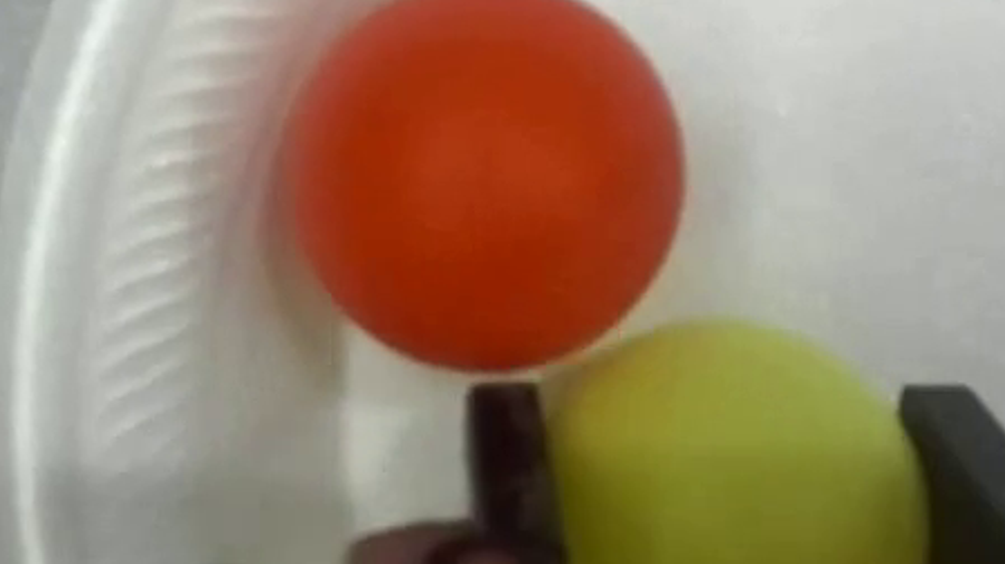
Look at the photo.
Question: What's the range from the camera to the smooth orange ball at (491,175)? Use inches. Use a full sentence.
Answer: Measured from the camera, the smooth orange ball at (491,175) is 6.1 in away.

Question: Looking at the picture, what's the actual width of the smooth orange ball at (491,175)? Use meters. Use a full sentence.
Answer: The smooth orange ball at (491,175) has a width of 0.039 m.

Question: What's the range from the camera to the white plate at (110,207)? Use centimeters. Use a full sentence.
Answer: The white plate at (110,207) sits 16.3 cm from the camera.

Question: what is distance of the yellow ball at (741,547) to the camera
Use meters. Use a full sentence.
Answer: The distance between the lens and the yellow ball at (741,547) is 0.155 m.

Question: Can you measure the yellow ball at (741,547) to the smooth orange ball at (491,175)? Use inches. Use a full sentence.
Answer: Taking depth into account, the yellow ball at (741,547) and the smooth orange ball at (491,175) are 1.7 in apart.

